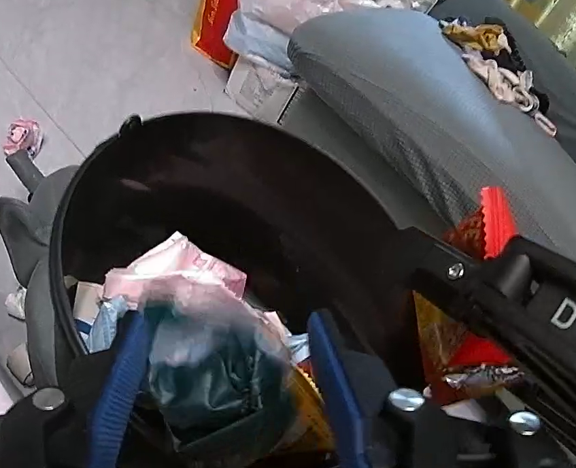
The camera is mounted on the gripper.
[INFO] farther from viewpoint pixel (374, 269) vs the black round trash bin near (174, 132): Pixel (374, 269)
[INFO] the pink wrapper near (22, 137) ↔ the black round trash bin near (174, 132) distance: 21.2in
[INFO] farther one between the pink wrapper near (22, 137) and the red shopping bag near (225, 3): The red shopping bag
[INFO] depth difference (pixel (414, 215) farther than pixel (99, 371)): 22.6in
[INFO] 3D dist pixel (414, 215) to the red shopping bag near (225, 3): 29.1in
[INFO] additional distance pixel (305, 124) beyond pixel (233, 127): 16.9in
